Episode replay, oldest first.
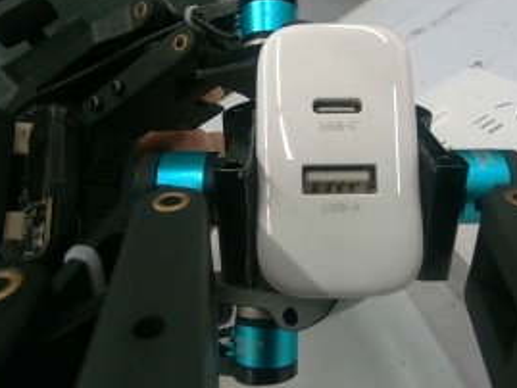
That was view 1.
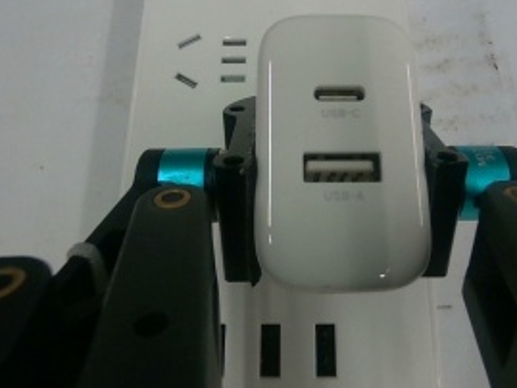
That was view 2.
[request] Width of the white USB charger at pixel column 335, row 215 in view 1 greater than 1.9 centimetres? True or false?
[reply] true
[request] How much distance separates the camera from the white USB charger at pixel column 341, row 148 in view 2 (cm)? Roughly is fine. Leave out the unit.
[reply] 9
